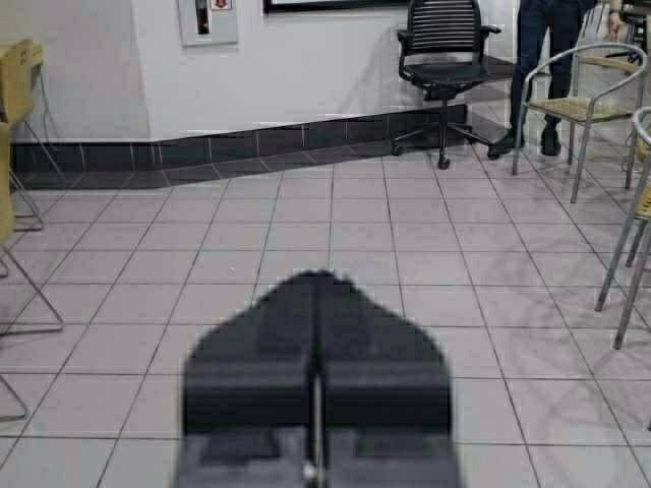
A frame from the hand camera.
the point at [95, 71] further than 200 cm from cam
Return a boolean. True
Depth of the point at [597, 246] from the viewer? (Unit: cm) Roughly 279 cm from the viewpoint.
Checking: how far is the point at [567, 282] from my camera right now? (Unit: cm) It's roughly 254 cm from the lens.
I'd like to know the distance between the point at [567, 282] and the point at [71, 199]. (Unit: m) It's about 2.33 m.
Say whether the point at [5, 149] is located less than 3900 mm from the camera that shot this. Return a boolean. True
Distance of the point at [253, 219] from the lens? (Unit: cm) That's 308 cm.
